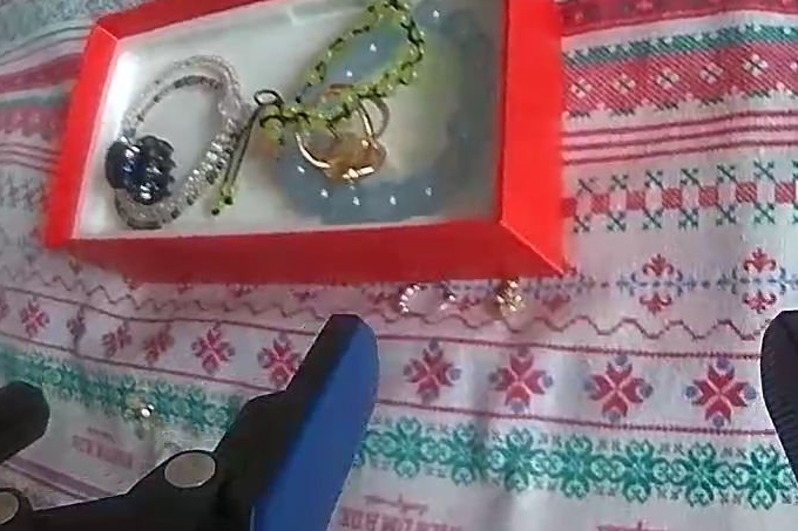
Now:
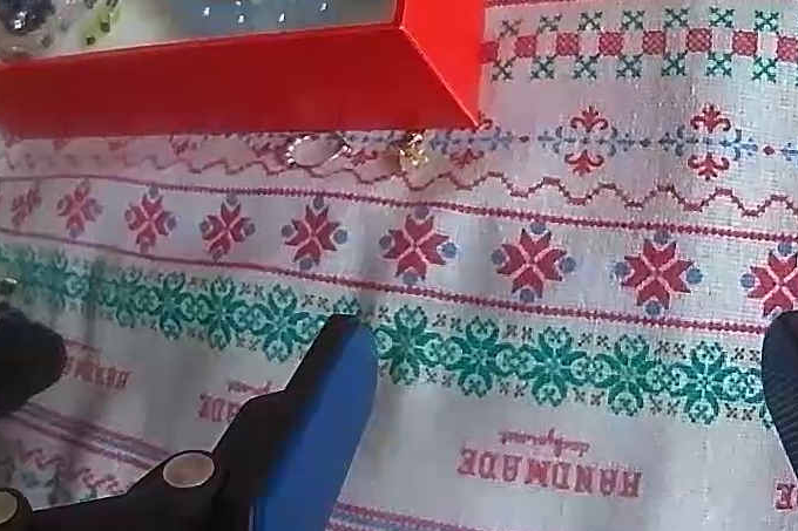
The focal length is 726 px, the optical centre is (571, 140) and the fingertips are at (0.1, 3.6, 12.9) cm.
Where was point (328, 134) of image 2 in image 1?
[435, 284]
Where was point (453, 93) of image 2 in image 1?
[543, 255]
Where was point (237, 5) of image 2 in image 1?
[351, 188]
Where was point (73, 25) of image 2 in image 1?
[198, 199]
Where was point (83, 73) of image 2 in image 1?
[217, 250]
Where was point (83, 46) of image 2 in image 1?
[210, 219]
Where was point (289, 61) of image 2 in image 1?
[403, 241]
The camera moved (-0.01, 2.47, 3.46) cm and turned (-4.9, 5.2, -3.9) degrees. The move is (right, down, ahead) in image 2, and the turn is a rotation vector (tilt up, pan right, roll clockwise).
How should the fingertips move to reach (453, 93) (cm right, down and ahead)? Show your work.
Same point in image 1: (543, 255)
Lens distortion: small
With the camera's turn undone = (543, 255) rotated by (4.9, -5.2, 3.9) degrees = (472, 188)
Disparity in y = 188 - 93 = 95 px
Pixels from centre = 188 - 140 = 48 px
Depth = (focal length * move down - pixels from centre * move ahead) / disparity = (726 * 2.47 - 48 * 3.46) / 95 = (1793.22 - 166.08) / 95 = 1627.14 / 95 = 17.1 cm
Right of the camera = (x - centre x) * depth / focal length = (453 - 571) * 17.1 / 726 = -2.8 cm
Down from the camera = (y - centre y) * depth / focal length = (93 - 140) * 17.1 / 726 = -1.1 cm
Offset = (right, down, depth) - fingertips = (-2.8, -1.1, 17.1) - (0.1, 3.6, 12.9) = (-2.9, -4.7, 4.2) cm
Between the fingers? no
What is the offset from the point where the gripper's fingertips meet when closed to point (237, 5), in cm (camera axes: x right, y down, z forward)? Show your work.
Same point in image 1: (351, 188)
Lens distortion: too large to triangulate
Depth by eye: about 16.2 cm
Right of the camera: about -8.2 cm
Down from the camera: about -3.3 cm
Offset = (right, down, depth) - fingertips = (-8.2, -3.3, 16.2) - (0.1, 3.6, 12.9) = (-8.3, -6.9, 3.3) cm
Between the fingers? no
